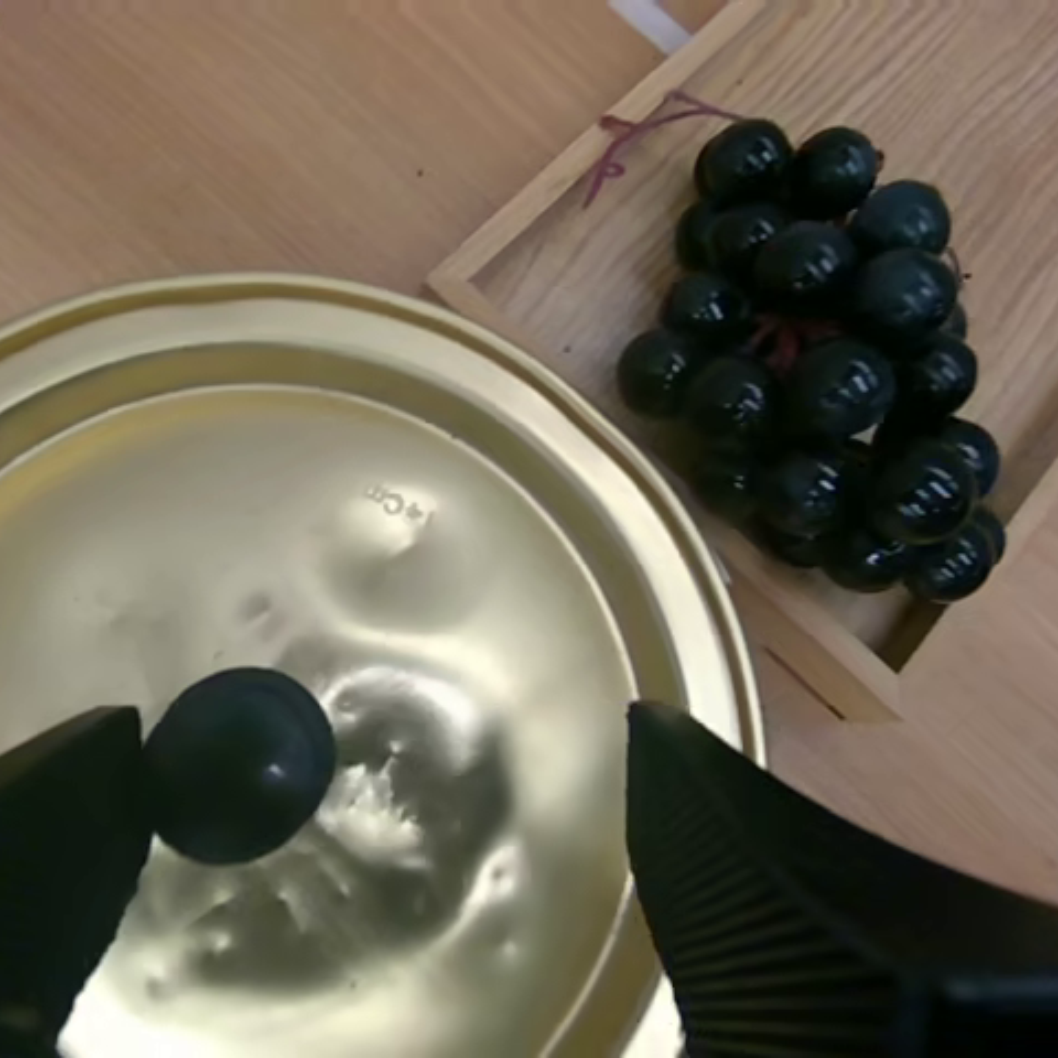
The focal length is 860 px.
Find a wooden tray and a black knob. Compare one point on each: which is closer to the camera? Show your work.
Wooden tray: pixel (1012, 133), depth ≈ 27.2 cm
Black knob: pixel (243, 761), depth ≈ 12.3 cm
Compare the depths: 12.3 < 27.2
Answer: black knob
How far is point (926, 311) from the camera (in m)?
0.176
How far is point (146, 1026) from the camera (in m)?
0.128
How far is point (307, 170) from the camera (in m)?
0.242
